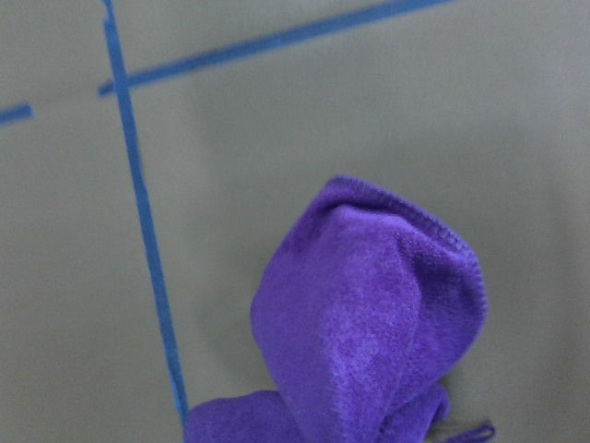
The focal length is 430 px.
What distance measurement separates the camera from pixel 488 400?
0.870 feet

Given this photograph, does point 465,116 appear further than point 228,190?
No

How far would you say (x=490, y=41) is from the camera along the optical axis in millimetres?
261

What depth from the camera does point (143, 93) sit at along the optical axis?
296mm

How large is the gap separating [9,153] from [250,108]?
184 millimetres

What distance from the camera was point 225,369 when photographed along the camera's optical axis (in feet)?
0.951

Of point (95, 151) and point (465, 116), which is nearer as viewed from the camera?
point (465, 116)

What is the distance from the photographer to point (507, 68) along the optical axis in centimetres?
26.0

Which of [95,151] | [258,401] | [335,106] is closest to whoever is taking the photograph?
[258,401]

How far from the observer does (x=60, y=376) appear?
310 millimetres

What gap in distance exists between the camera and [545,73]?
257 millimetres

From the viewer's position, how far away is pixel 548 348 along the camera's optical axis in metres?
0.260

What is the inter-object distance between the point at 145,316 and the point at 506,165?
0.258 meters

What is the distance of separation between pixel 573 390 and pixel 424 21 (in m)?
0.245

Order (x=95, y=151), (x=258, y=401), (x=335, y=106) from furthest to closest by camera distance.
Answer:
(x=95, y=151) → (x=335, y=106) → (x=258, y=401)

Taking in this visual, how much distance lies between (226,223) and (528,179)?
0.634 ft

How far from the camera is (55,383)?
1.018 feet

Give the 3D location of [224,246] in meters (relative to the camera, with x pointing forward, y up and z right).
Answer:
(0.289, -0.018, -0.049)

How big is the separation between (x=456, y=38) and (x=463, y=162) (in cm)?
7.7

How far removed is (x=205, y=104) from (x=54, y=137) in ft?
0.377

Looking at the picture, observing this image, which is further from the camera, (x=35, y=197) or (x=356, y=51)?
(x=35, y=197)

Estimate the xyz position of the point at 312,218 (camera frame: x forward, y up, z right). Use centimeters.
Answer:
(26.4, 0.1, 1.0)

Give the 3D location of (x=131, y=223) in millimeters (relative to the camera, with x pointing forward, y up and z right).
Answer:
(299, -3, -116)
